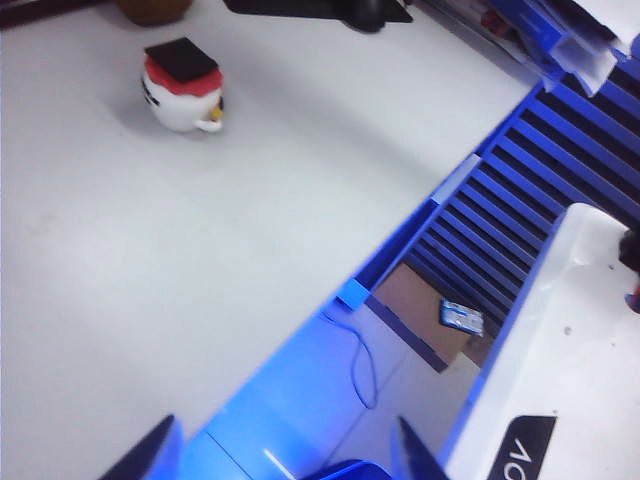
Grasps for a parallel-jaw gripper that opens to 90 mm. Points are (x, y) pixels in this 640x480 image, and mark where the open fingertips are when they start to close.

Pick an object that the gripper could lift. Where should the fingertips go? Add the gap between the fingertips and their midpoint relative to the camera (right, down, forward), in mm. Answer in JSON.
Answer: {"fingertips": [[125, 91], [237, 111]], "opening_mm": 76, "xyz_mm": [-104, -101, 328]}

